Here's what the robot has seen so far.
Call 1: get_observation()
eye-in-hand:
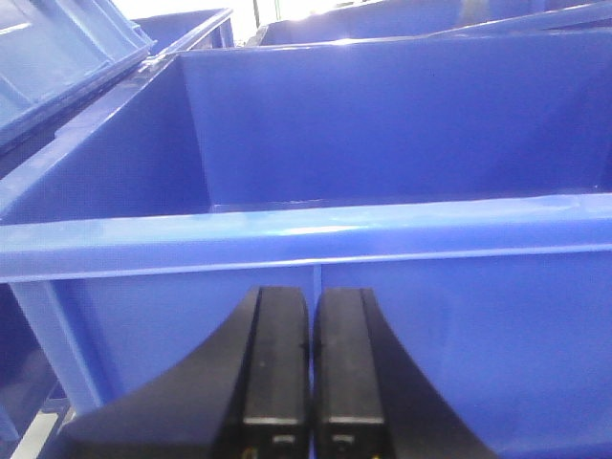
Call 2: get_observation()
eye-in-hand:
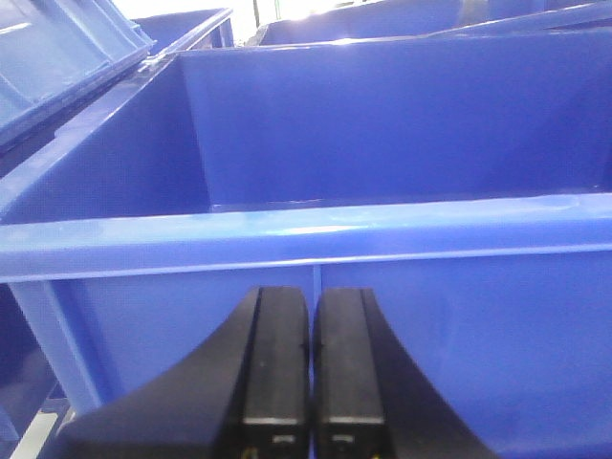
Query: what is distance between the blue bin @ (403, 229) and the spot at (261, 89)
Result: distance from the blue bin @ (403, 229) to the spot at (261, 89) is roughly 34.8 cm
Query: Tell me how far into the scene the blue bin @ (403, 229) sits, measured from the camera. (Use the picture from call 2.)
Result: The blue bin @ (403, 229) appears at a camera distance of 15.9 cm.
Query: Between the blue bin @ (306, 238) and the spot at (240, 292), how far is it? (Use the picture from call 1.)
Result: The distance of the spot at (240, 292) from the blue bin @ (306, 238) is about 3.9 cm.
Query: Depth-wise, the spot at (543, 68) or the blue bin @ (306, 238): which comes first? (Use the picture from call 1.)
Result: Comparing how far the spot at (543, 68) and the blue bin @ (306, 238) are from the camera, the nearer is the blue bin @ (306, 238).
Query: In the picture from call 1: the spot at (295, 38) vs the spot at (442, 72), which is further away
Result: Ranking the spot at (295, 38) and the spot at (442, 72) by depth, the farther comes out as the spot at (295, 38).
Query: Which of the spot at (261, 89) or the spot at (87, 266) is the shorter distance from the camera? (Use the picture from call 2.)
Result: Checking the spot at (261, 89) against the spot at (87, 266), the one with less depth is the spot at (87, 266).
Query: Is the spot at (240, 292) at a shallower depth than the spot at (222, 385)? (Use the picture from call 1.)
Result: No.
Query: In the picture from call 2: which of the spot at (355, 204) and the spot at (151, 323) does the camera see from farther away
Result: As for the spot at (355, 204) and the spot at (151, 323), the farther away is the spot at (355, 204).
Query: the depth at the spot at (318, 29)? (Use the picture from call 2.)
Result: The estimated depth of the spot at (318, 29) from the camera is 87.6 cm.
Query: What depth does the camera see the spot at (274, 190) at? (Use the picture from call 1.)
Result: The distance from the camera to the spot at (274, 190) is 52.8 cm.
